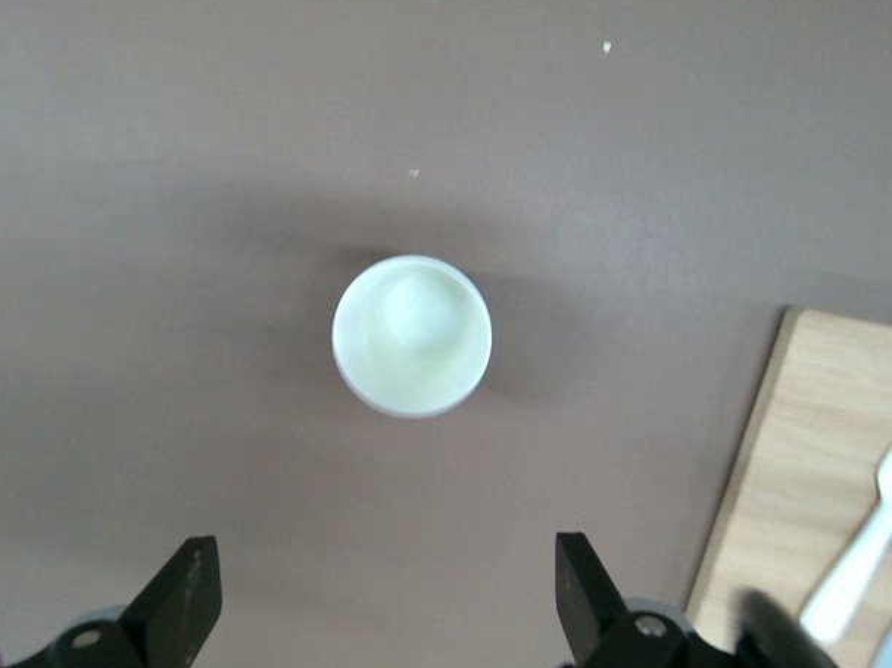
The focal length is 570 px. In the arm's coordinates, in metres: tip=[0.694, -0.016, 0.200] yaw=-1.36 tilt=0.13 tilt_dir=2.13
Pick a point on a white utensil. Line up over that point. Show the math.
White utensil: at (848, 567)
Where the gripper would land: (443, 381)
Error right in the image: about 0.238 m
Error up in the image: about -0.103 m
Image right, in the arm's axes = (cos(yaw), sin(yaw)) = (cos(-1.36), sin(-1.36)) = (0.209, -0.978)
Image up, in the arm's axes = (-sin(yaw), cos(yaw)) = (0.978, 0.209)
Move = error right * image right + error up * image up = 0.238 * (0.209, -0.978) + (-0.103) * (0.978, 0.209) = (-0.051, -0.254) m
New position = tip + move = (0.694, -0.016) + (-0.051, -0.254) = (0.643, -0.270) m
Distance to move = sqrt((-0.051)^2 + (-0.254)^2) = 0.259 m
Lined up before moving (within 0.02 m)? 0.259 >= 0.02, so no
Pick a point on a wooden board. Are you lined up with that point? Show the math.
Wooden board: at (804, 496)
Where the gripper would land: (443, 381)
Error right in the image: about 0.211 m
Error up in the image: about -0.061 m
Image right, in the arm's axes = (cos(yaw), sin(yaw)) = (cos(-1.36), sin(-1.36)) = (0.209, -0.978)
Image up, in the arm's axes = (-sin(yaw), cos(yaw)) = (0.978, 0.209)
Move = error right * image right + error up * image up = 0.211 * (0.209, -0.978) + (-0.061) * (0.978, 0.209) = (-0.016, -0.219) m
New position = tip + move = (0.694, -0.016) + (-0.016, -0.219) = (0.678, -0.235) m
Distance to move = sqrt((-0.016)^2 + (-0.219)^2) = 0.220 m
Lined up (within 0.02 m)? 0.220 >= 0.02, so no
